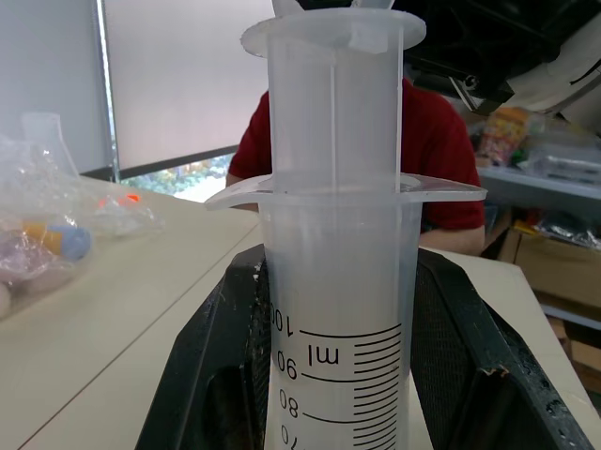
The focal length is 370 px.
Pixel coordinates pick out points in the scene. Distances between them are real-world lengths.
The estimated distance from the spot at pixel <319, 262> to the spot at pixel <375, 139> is 2.7 centimeters.
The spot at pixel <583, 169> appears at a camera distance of 105.4 centimeters.
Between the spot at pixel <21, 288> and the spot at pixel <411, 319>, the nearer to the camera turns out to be the spot at pixel <411, 319>.
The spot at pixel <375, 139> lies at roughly 7.4 centimeters from the camera.
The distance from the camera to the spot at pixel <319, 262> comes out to 7.5 centimeters.
